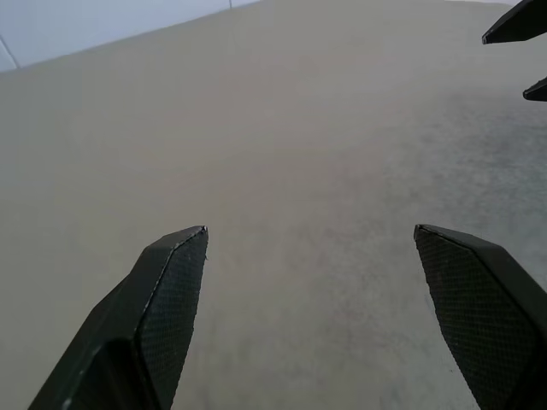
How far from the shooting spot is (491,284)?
0.221 ft

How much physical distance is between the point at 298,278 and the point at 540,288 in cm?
11.8

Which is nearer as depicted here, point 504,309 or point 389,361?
point 504,309

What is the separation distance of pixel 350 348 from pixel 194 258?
9.0 centimetres

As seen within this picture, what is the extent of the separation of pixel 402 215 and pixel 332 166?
6.2 centimetres

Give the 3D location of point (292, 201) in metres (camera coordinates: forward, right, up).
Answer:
(0.216, 0.012, 0.004)

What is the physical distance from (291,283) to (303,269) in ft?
0.035

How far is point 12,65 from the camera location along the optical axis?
1.570ft

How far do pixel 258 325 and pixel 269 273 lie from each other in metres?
0.030

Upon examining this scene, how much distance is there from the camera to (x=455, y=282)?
8.1 centimetres

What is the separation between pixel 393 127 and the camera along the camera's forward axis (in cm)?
26.9

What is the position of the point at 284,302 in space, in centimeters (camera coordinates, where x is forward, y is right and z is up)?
(16.3, 0.5, -4.7)

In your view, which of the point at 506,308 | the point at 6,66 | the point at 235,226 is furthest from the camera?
the point at 6,66

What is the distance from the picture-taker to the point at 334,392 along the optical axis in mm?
129

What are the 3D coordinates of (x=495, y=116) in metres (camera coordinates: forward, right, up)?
(0.269, 0.180, 0.074)

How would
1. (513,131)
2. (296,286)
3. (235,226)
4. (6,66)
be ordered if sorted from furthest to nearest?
(6,66) > (513,131) > (235,226) > (296,286)

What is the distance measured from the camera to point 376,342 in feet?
0.474

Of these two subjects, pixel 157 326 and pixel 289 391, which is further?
pixel 289 391

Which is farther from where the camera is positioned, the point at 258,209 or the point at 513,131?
the point at 513,131

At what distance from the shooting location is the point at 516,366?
0.061 metres

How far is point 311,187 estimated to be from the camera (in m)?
0.224

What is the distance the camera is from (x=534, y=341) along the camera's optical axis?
57 mm

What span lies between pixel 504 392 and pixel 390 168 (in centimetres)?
18.5
